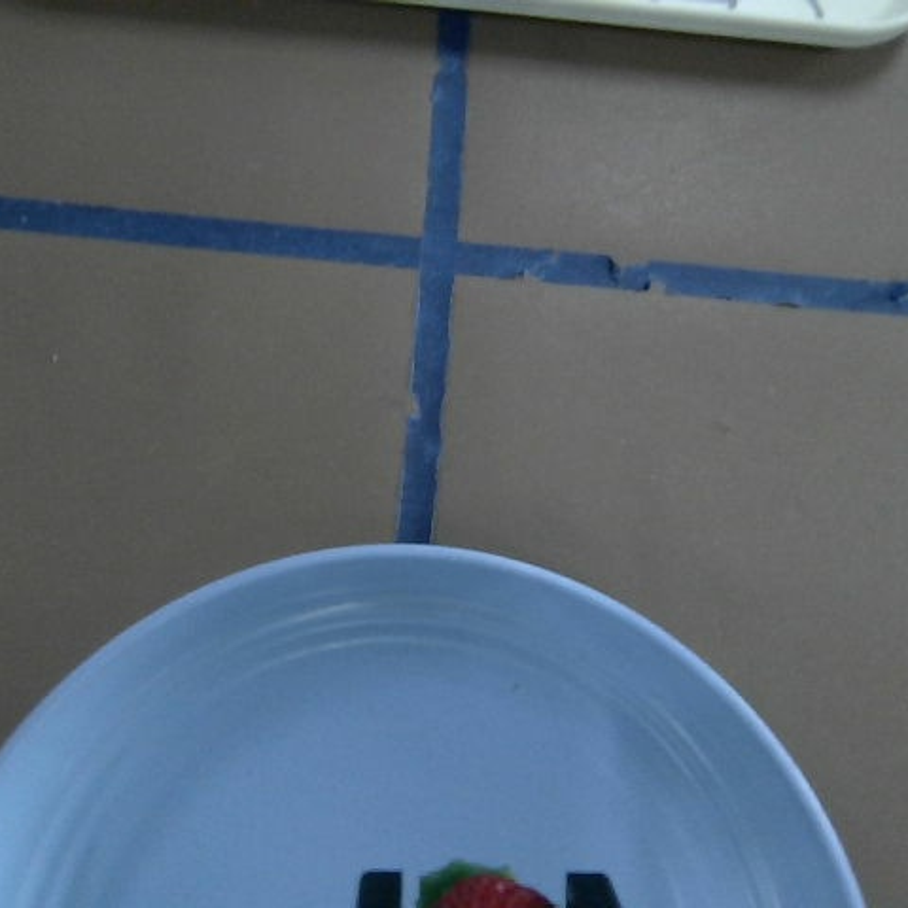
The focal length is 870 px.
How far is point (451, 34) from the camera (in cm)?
25.5
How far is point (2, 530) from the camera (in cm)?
22.0
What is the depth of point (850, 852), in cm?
21.0
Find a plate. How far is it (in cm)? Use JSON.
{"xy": [326, 717], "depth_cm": 21.0}
